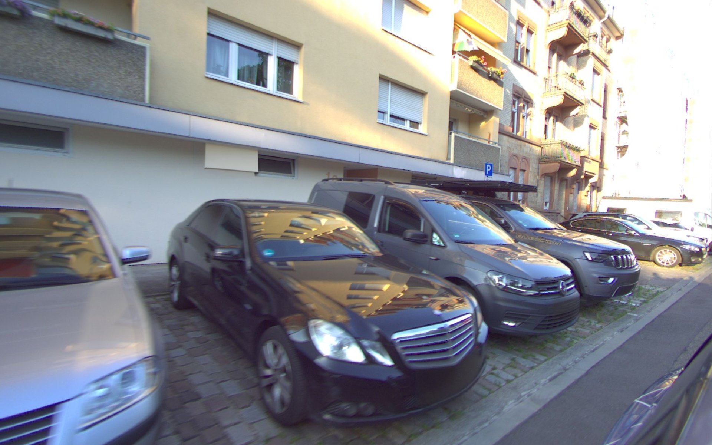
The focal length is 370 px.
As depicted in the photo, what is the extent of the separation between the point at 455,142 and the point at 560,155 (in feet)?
28.5

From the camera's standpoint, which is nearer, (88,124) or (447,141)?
(88,124)

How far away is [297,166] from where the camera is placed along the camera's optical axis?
380 inches

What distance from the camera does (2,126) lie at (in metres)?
6.06

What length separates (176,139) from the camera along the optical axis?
303 inches

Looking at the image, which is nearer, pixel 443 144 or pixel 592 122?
pixel 443 144

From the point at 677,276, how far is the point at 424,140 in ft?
26.0

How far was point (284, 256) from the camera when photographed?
333cm

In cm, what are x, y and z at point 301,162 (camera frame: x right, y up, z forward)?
(-130, 141, 968)

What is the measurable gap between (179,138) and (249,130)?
1.43m

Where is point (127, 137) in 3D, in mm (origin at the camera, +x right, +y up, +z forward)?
(-4323, 1510, 7117)

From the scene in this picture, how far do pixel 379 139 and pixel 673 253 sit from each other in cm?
1008

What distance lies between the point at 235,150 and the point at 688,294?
10.2 meters

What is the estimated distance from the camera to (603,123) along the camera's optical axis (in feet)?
77.1

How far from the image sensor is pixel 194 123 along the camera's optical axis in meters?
7.18

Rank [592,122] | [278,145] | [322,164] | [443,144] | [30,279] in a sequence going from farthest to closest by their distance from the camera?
1. [592,122]
2. [443,144]
3. [322,164]
4. [278,145]
5. [30,279]

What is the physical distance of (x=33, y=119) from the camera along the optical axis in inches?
245

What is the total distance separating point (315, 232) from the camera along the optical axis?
472 cm

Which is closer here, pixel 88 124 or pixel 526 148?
pixel 88 124

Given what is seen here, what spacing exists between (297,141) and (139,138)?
3.23 m

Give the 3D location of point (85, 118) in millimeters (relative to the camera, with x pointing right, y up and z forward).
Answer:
(-4347, 1581, 6032)

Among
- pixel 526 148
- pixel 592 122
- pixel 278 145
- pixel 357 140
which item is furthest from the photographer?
pixel 592 122

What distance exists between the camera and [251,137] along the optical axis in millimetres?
7915
